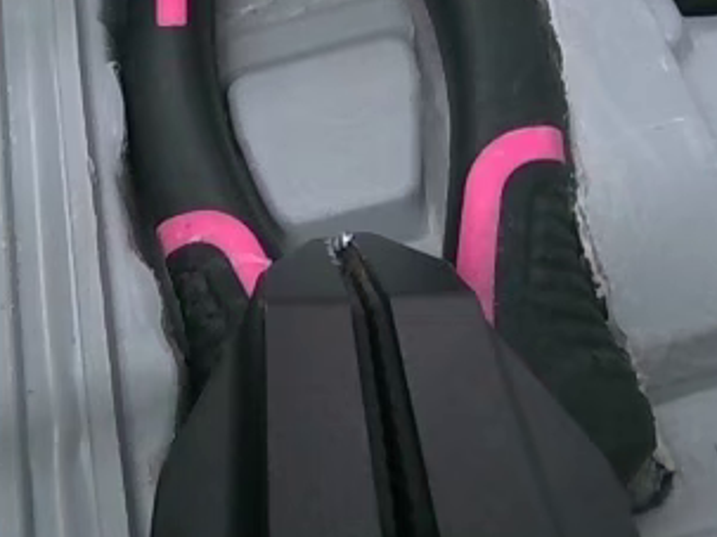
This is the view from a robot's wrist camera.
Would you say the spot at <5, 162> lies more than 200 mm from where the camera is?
no
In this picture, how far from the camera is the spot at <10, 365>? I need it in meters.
0.107 m
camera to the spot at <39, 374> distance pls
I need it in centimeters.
10.9 cm
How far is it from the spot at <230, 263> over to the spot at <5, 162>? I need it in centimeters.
3.4 cm
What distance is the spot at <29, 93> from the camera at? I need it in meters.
0.122 m
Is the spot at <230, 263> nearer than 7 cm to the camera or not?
no
